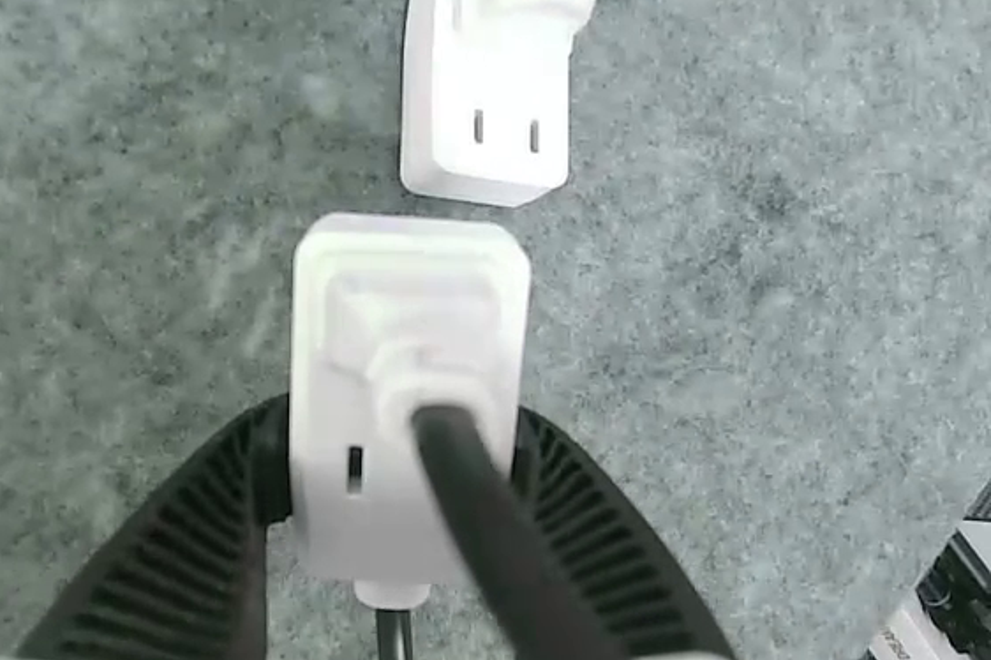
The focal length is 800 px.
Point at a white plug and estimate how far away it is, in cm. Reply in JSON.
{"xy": [499, 11], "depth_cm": 14.5}
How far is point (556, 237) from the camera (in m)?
0.17
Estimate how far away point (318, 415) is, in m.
0.11
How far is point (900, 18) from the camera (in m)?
0.21
